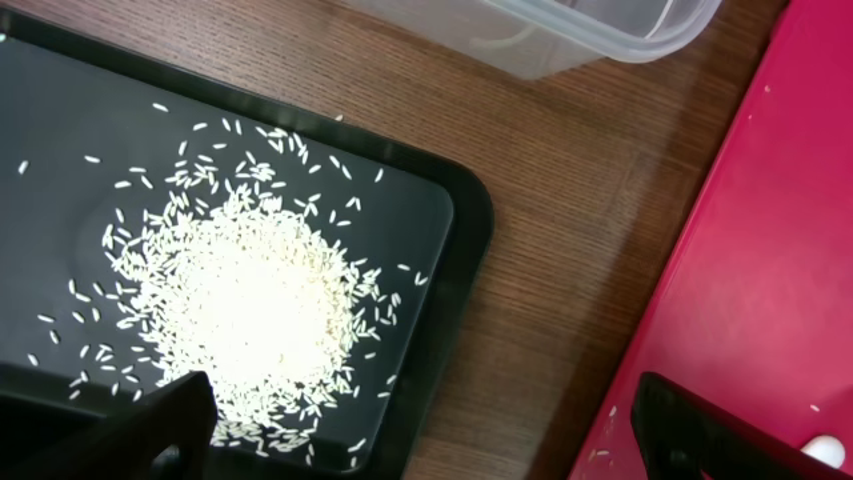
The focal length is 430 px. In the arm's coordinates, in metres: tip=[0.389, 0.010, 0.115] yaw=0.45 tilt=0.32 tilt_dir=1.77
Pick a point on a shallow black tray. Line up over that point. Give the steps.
Shallow black tray: pixel (467, 218)
Where the gripper would land: (405, 272)
Offset right in the image ≈ 0.030 m
Offset up in the image ≈ 0.028 m
Image right, in the arm's axes = (cos(yaw), sin(yaw)) = (cos(0.45), sin(0.45)) = (0.900, 0.435)
Image up, in the arm's axes = (-sin(yaw), cos(yaw)) = (-0.435, 0.900)
Move = offset right × image right + offset up × image up = 0.030 × (0.900, 0.435) + 0.028 × (-0.435, 0.900) = (0.015, 0.038) m
New position = tip + move = (0.389, 0.010) + (0.015, 0.038) = (0.404, 0.048) m
Length of the move = √(0.015² + 0.038²) = 0.041 m
Lined up before moving (within 0.02 m)? 0.041 ≥ 0.02, so no
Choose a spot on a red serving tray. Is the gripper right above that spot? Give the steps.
Red serving tray: pixel (744, 335)
Where the gripper would land: (405, 272)
Offset right in the image ≈ 0.191 m
Offset up in the image ≈ -0.038 m
Image right, in the arm's axes = (cos(yaw), sin(yaw)) = (cos(0.45), sin(0.45)) = (0.900, 0.435)
Image up, in the arm's axes = (-sin(yaw), cos(yaw)) = (-0.435, 0.900)
Move = offset right × image right + offset up × image up = 0.191 × (0.900, 0.435) + (-0.038) × (-0.435, 0.900) = (0.188, 0.049) m
New position = tip + move = (0.389, 0.010) + (0.188, 0.049) = (0.577, 0.059) m
Length of the move = √(0.188² + 0.049²) = 0.194 m
Lined up (within 0.02 m)? 0.194 ≥ 0.02, so no
